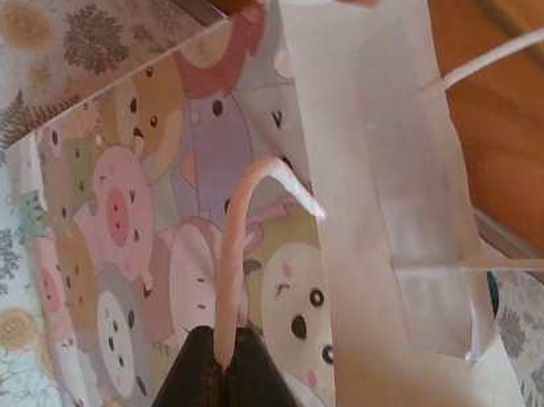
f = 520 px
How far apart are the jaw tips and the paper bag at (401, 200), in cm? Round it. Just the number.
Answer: 15
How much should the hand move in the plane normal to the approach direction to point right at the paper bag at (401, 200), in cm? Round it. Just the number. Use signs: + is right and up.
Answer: [8, -4]
